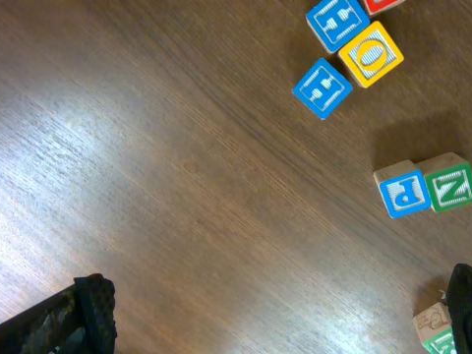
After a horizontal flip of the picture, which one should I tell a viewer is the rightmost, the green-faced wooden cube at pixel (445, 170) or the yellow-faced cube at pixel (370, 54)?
The yellow-faced cube
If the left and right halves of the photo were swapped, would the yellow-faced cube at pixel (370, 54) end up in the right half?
No
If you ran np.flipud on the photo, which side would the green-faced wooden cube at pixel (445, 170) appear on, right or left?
Right
